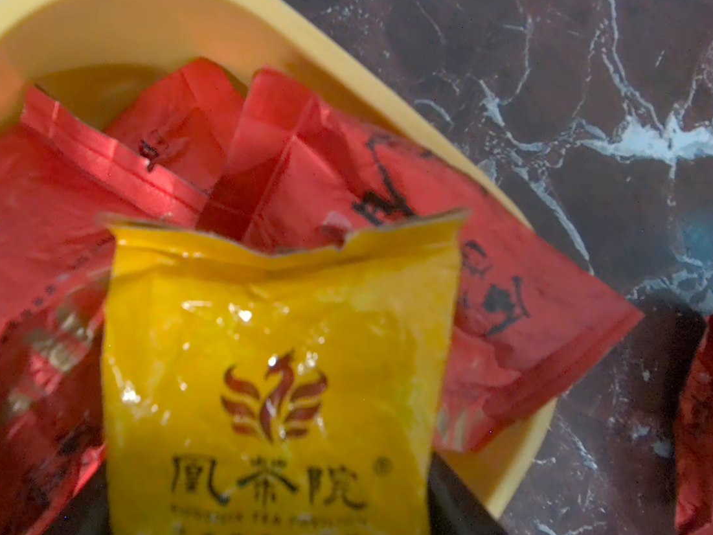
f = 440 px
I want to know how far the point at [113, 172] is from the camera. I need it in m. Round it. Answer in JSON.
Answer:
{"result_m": 0.09}
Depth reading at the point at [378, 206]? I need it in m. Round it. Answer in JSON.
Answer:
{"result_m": 0.09}
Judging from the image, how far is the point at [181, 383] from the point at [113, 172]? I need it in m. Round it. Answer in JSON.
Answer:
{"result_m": 0.05}
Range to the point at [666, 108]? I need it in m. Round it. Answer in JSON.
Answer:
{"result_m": 0.22}
